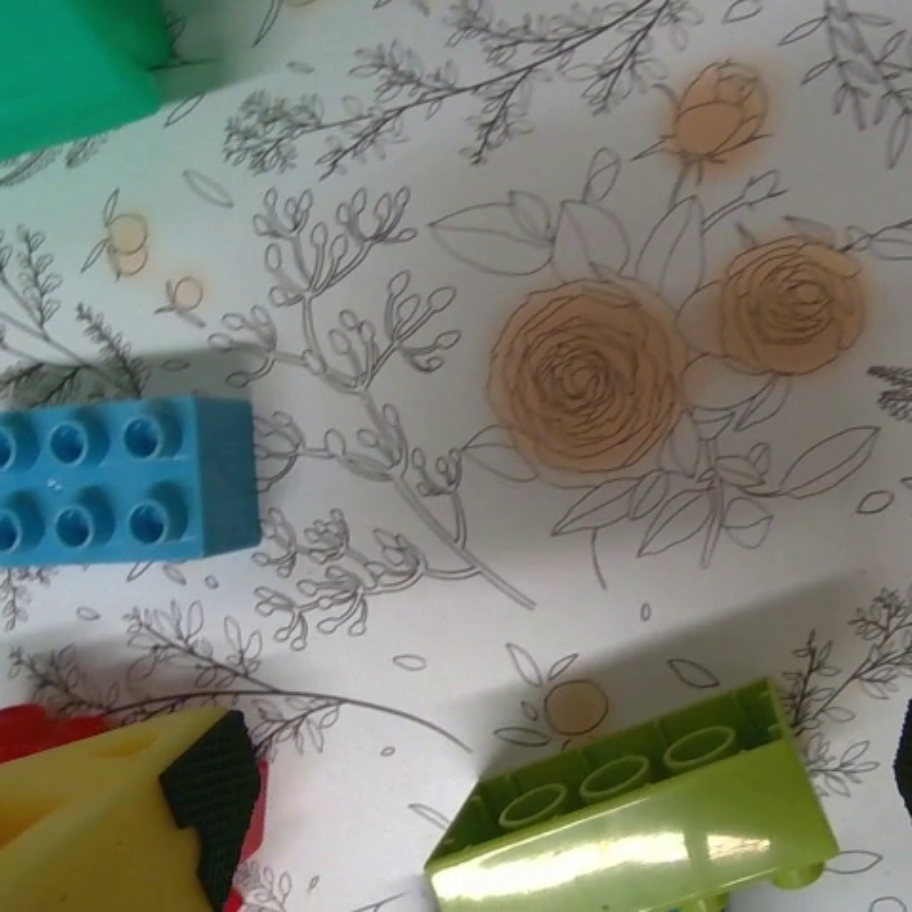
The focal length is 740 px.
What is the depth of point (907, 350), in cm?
13.6
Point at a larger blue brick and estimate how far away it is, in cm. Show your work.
Location: (147, 479)
Edges: (96, 404), (108, 562)
Size in the image = √((108 - 96)² + (562 - 404)²) = 158 px
Physical size ≈ 3.1 cm
Distance = focal length × physical size / size in the image = 740 × 3.1 / 158 = 14.5 cm
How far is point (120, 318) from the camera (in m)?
0.163
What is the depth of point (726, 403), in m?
0.142
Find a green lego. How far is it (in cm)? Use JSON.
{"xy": [690, 806], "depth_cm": 11.2}
